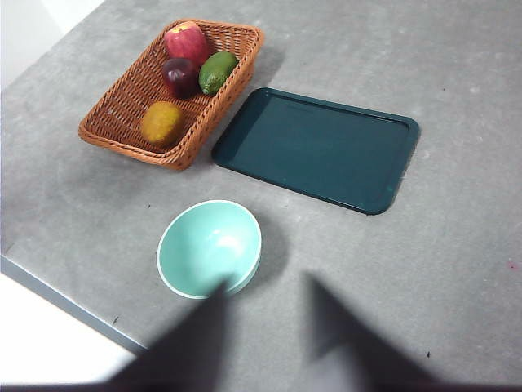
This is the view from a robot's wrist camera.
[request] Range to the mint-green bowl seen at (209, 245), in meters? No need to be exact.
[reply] 0.46 meters
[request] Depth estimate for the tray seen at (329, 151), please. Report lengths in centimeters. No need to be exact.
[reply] 51 centimeters
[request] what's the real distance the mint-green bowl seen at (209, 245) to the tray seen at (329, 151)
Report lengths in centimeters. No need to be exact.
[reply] 21 centimeters
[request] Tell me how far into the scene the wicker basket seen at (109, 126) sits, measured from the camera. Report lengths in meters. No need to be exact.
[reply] 0.58 meters
